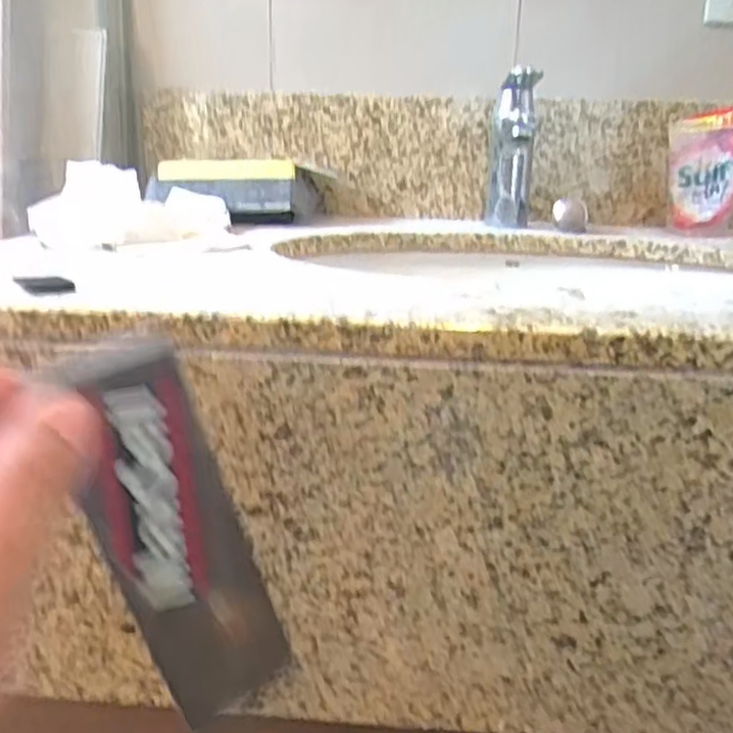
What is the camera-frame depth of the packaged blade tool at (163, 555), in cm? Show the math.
Edges: (94, 347), (233, 702)
Physical size across the view ≈ 12.0 cm
Size in the image = √((233 − 94)² + (702 − 347)²) = 381 px
Focal length ≈ 720 px
Distance = focal length × physical size ÷ size in the image = 720 × 12.0 ÷ 381 = 22.7 cm
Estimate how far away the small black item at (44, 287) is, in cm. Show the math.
Edges: (19, 286), (75, 284)
Physical size across the view ≈ 3.3 cm
Size in the image = √((75 − 19)² + (286 − 284)²) = 56 px
Distance = focal length × physical size ÷ size in the image = 720 × 3.3 ÷ 56 = 42.4 cm
